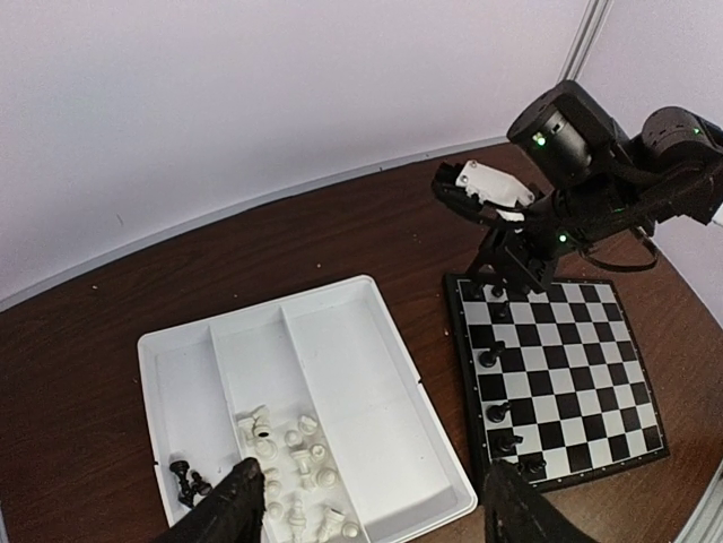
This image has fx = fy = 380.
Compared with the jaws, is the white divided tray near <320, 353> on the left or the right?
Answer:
I'm going with left.
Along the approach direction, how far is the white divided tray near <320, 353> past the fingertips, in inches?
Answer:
About 10.9 in.
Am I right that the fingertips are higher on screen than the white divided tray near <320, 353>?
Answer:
No.
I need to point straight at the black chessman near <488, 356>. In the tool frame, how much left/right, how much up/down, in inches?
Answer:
Shift 4.9 in right and 6.0 in down.
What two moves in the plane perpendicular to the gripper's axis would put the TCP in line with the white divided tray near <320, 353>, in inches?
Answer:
Go 2.4 in left and 6.0 in down.
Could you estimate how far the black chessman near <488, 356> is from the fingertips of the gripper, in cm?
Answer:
33.5 cm.
